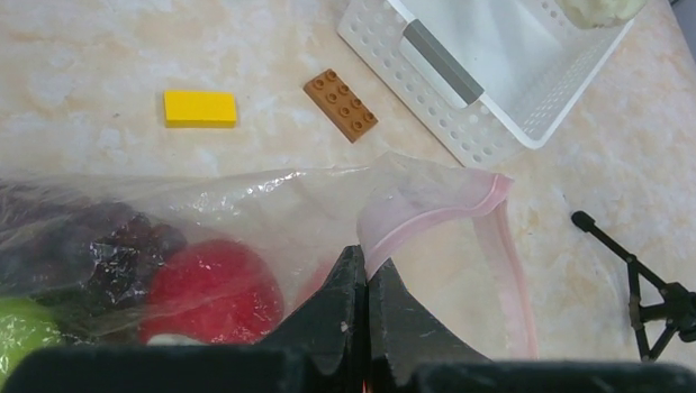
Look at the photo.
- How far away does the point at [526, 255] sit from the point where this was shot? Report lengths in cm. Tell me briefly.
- The point at [526, 255] is at a depth of 45 centimetres.
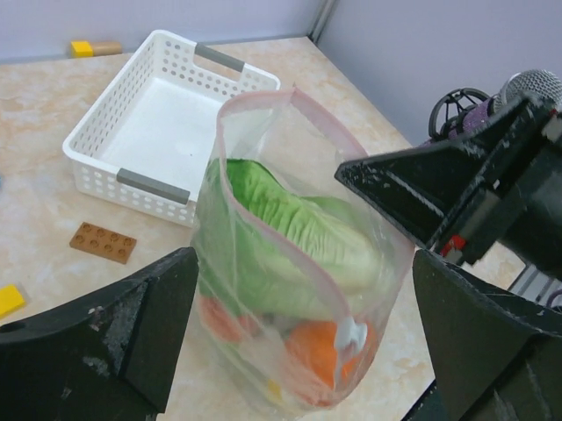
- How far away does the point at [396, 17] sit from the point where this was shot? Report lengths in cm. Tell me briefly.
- The point at [396, 17] is at a depth of 79 centimetres.
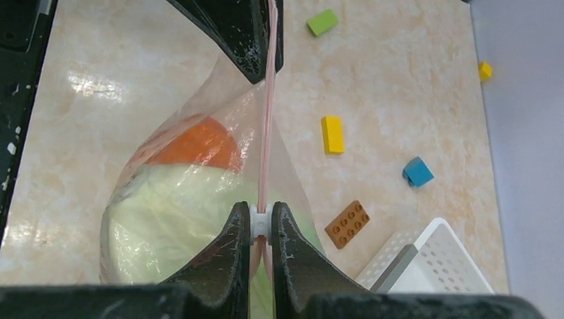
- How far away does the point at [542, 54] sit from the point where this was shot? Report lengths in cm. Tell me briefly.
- The point at [542, 54] is at a depth of 68 centimetres.
